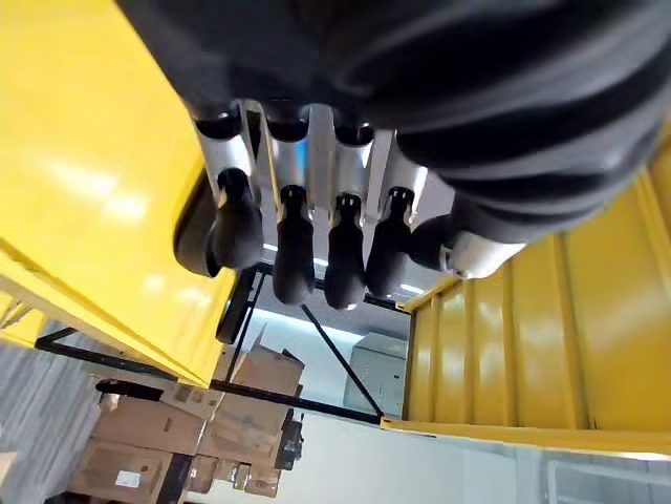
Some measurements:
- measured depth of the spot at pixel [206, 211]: 432 mm
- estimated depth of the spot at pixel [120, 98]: 244 mm
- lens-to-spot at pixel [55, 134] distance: 195 mm
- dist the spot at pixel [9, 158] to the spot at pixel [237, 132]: 154 mm
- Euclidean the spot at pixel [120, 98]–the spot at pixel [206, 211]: 195 mm
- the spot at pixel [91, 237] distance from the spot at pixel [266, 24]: 278 mm
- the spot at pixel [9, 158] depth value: 171 mm
